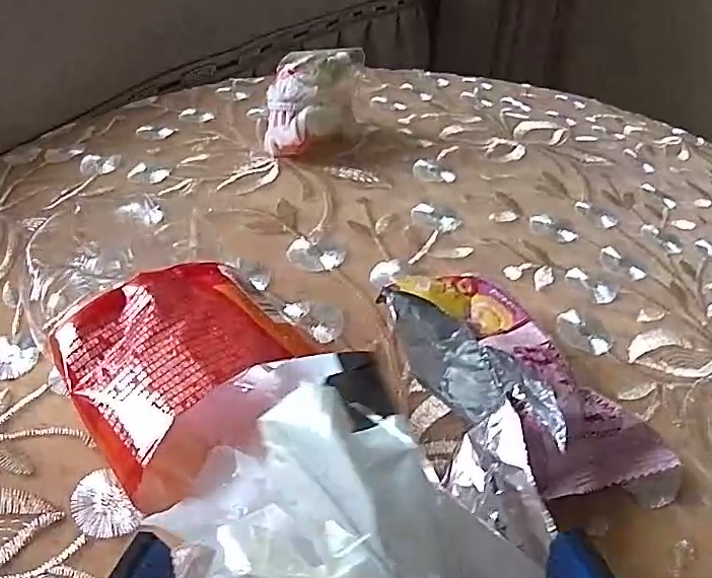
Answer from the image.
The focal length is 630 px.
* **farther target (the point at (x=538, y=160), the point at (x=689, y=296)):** the point at (x=538, y=160)
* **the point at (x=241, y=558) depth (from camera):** 9.8 centimeters
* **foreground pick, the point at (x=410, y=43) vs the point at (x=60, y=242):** the point at (x=60, y=242)
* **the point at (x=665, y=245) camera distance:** 29.5 centimeters
